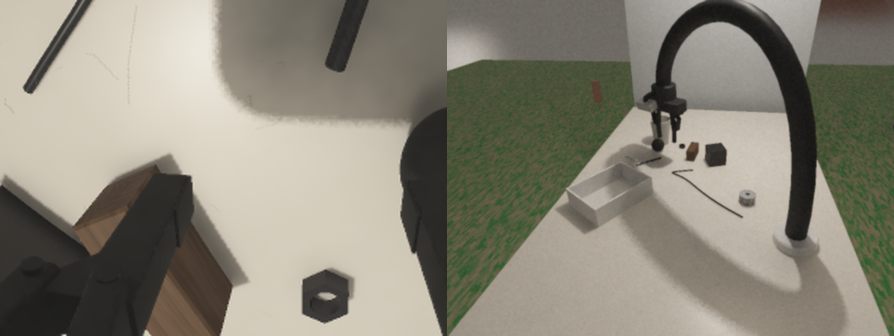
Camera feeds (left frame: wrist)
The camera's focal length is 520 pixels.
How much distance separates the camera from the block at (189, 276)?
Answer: 193 mm.
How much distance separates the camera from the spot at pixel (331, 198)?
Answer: 198 mm.
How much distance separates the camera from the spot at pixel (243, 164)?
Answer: 199 mm.
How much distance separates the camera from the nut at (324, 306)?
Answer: 216 mm.
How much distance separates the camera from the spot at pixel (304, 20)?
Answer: 171 mm.
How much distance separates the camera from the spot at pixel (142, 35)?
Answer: 184 mm.
